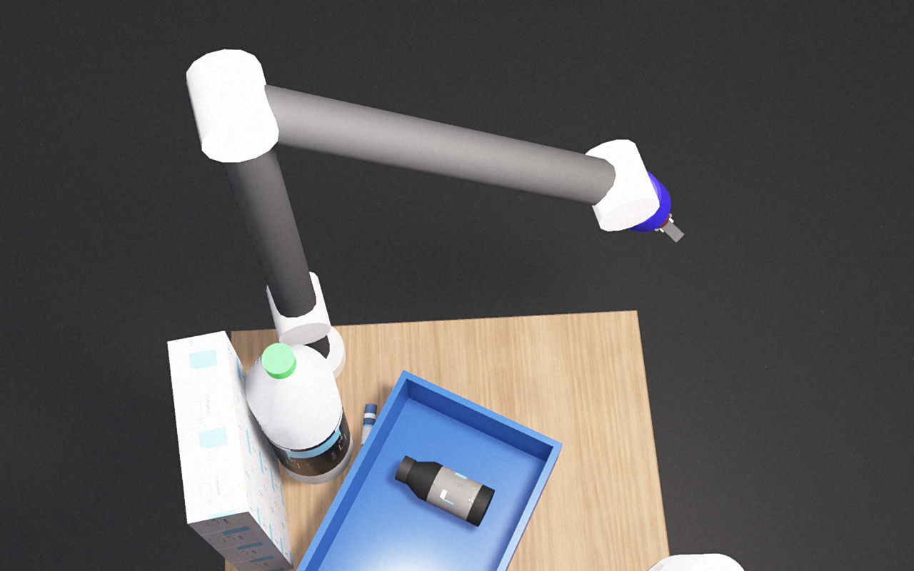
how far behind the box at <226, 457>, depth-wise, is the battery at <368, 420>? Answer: ~32 cm
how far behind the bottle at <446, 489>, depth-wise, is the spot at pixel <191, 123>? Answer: ~99 cm
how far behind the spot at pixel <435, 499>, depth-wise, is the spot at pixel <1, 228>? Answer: ~89 cm
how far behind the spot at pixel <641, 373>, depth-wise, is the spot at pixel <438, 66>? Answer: ~94 cm
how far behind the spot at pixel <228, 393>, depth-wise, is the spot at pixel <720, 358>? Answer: ~102 cm
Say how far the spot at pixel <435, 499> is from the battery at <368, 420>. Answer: ~13 cm
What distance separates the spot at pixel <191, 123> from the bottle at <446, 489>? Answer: ~125 cm
